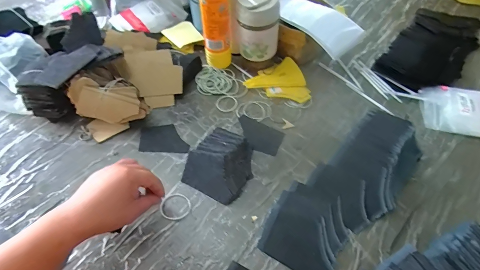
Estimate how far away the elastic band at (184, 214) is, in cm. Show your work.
Edge pixels: (159, 207), (191, 207)
True size ≈ 5.1 cm
Apparent size = 191 - 159 = 32 px
Focal length ≈ 280 px
Distance = focal length * true size / apparent size = 280 * 5.1 / 32 = 44.6 cm
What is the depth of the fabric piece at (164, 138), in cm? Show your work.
Edge pixels: (139, 143), (189, 145)
True size ≈ 9.4 cm
Apparent size = sqrt((189 - 139)^2 + (145 - 143)^2) = 50 px
Distance = focal length * true size / apparent size = 280 * 9.4 / 50 = 52.6 cm
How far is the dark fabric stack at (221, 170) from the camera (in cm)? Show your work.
Edge pixels: (237, 134), (204, 194)
True size ≈ 11.5 cm
Apparent size = sqrt((237 - 204)^2 + (194 - 134)^2) = 68 px
Distance = focal length * true size / apparent size = 280 * 11.5 / 68 = 47.4 cm
